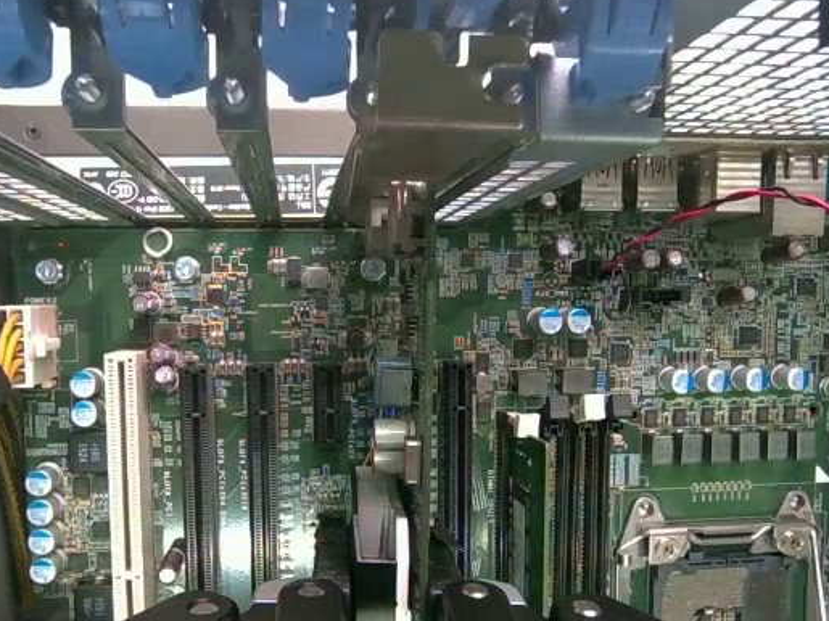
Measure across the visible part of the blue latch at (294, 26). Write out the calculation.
Actual span ≈ 1.1 cm
Edges: (261, 26), (350, 26)
Apparent span = 350 - 261 = 89 px
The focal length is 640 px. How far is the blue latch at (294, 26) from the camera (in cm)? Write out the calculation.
Distance = focal length · actual span / apparent span = 640 · 1.1 / 89 = 7.9 cm
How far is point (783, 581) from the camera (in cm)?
22.0
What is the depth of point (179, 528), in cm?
20.2
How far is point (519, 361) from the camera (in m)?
0.209
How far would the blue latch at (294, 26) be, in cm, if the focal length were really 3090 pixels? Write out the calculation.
Distance = focal length · actual span / apparent span = 3090 · 1.1 / 89 = 38.2 cm
